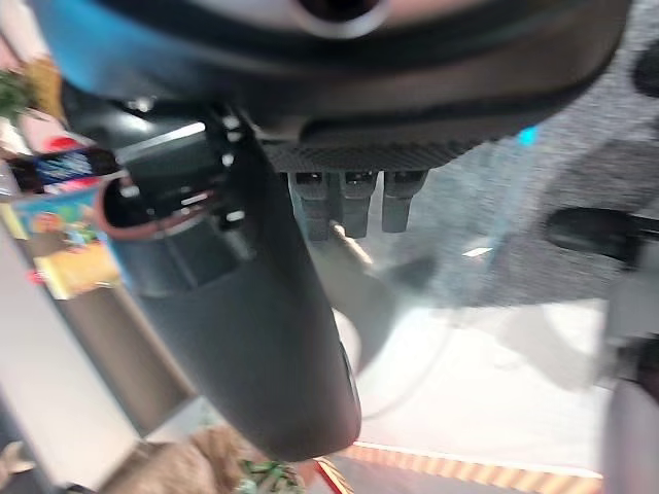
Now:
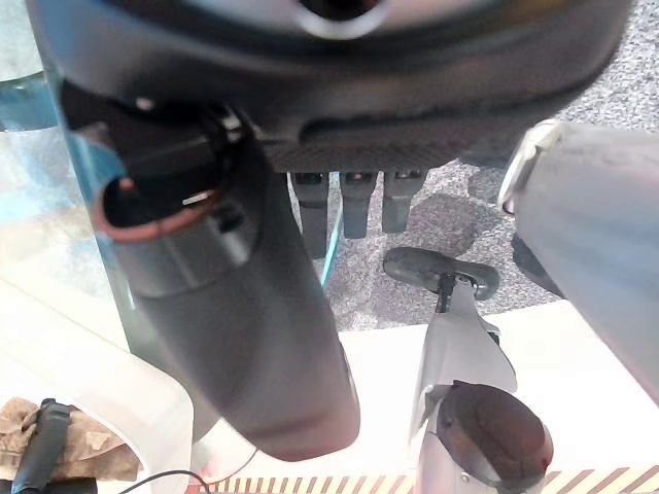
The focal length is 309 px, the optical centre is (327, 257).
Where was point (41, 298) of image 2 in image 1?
hidden
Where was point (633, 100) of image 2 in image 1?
out of view
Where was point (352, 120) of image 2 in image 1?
on the gripper
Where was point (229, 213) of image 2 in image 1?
on the gripper
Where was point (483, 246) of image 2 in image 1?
out of view
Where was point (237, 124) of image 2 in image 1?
on the gripper
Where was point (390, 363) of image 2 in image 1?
[544, 346]
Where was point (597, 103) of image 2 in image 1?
out of view
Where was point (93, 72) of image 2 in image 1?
on the gripper
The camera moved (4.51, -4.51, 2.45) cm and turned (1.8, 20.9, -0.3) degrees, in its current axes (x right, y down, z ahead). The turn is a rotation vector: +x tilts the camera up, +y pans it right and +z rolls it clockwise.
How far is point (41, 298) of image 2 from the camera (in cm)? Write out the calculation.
Same point in image 1: hidden, so can't triangulate
Depth by eye ≈ 37.3 cm
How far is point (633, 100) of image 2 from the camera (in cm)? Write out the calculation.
Same point in image 1: out of view, so can't triangulate
Depth by eye ≈ 47.1 cm
